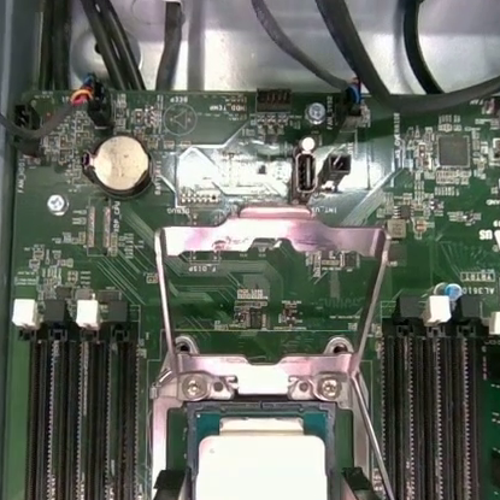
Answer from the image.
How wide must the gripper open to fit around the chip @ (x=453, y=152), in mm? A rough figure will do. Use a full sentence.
The chip @ (x=453, y=152) has a width of 12 millimeters.
